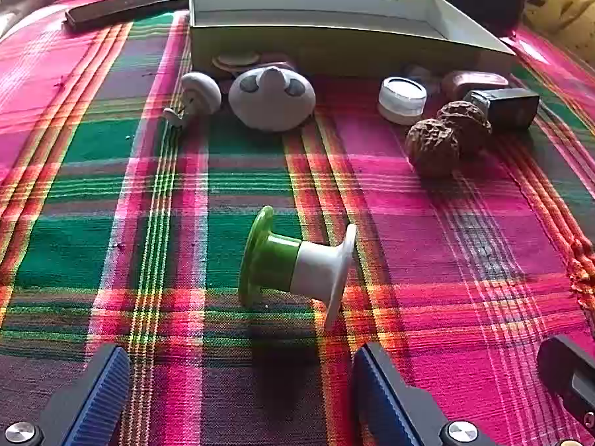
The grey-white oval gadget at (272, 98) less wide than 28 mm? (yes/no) No.
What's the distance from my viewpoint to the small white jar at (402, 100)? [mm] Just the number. 201
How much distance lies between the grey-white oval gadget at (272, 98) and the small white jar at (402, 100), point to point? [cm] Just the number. 7
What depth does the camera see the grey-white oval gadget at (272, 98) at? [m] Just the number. 0.20
